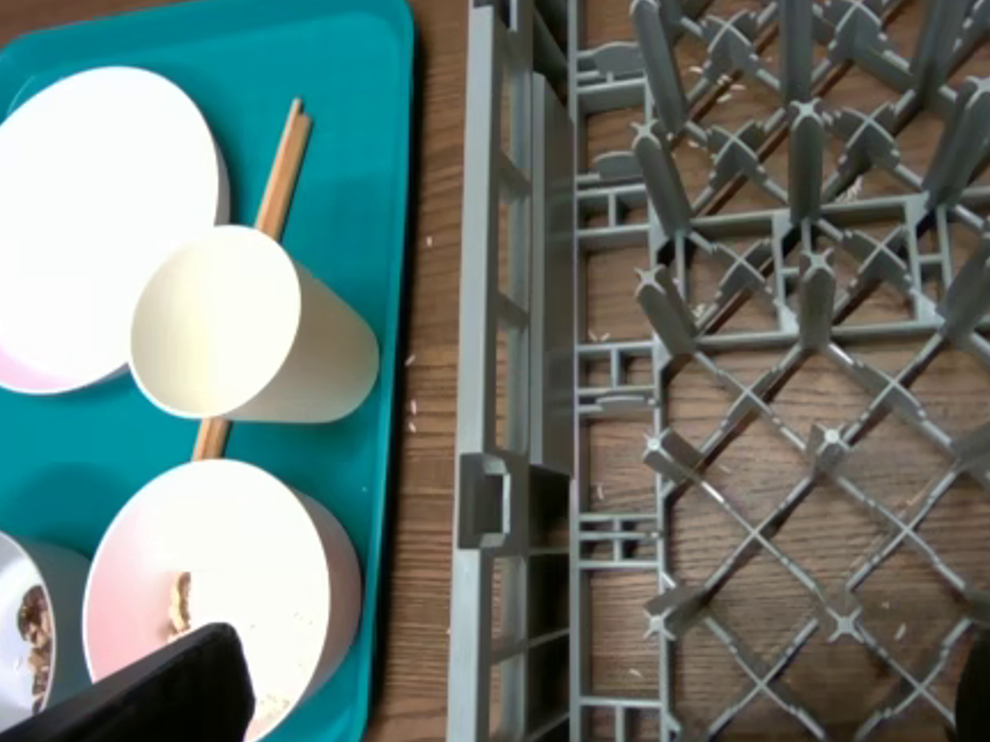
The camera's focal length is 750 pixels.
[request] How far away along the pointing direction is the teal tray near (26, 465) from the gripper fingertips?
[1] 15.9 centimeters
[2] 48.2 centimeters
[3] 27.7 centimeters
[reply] [3]
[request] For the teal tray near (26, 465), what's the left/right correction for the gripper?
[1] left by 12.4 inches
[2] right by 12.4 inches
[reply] [1]
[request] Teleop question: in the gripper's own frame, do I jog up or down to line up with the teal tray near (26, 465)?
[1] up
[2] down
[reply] [2]
